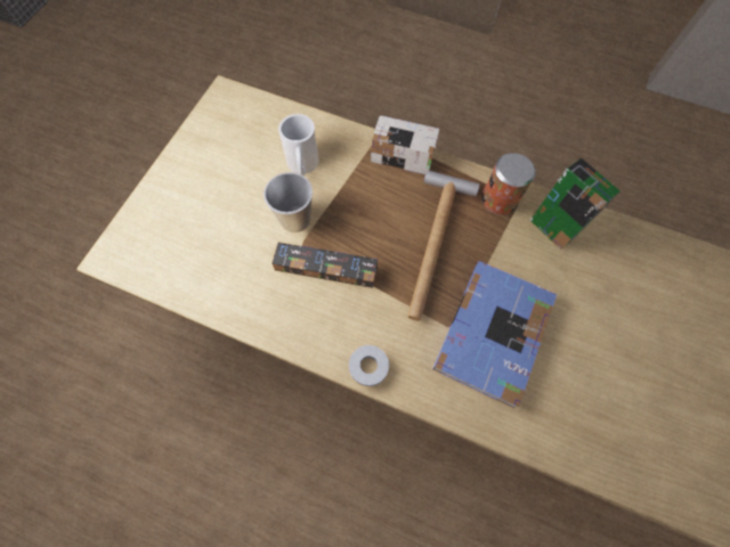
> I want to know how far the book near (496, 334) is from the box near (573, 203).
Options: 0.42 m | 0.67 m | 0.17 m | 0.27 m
0.27 m
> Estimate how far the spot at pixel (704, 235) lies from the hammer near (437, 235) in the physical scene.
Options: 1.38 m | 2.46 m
1.38 m
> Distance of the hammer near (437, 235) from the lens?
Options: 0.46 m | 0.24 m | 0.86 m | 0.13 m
0.86 m
